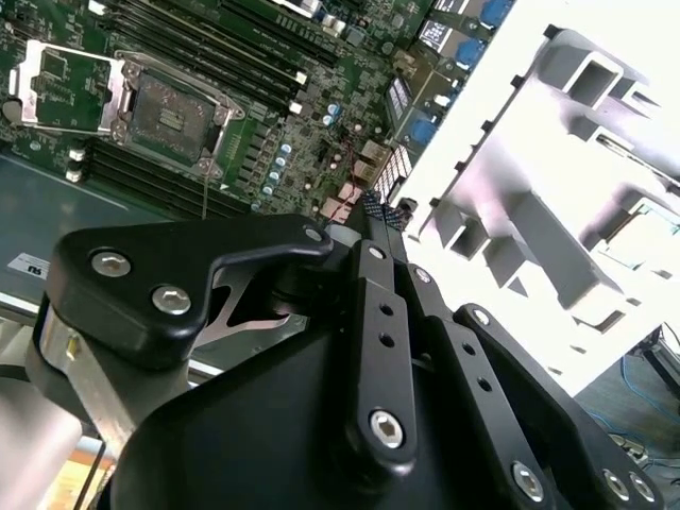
The point at column 320, row 373 is how far from the camera? Give it in inches. Tell me briefly.
3.0 inches, roughly.
Would the point at column 679, row 333 be farther from the viewpoint than the point at column 354, row 272?
yes
What is the depth value of the point at column 175, row 317? Give it in inches. Tell me briefly.
Close to 2.8 inches.
Camera-to-point at column 536, row 64 range? Give it in inches. Tell me briefly.
The depth is 12.7 inches.
Tell me the distance from the viewpoint to the point at column 270, row 200. Give it in inches. Tell me briefly.
Around 14.6 inches.
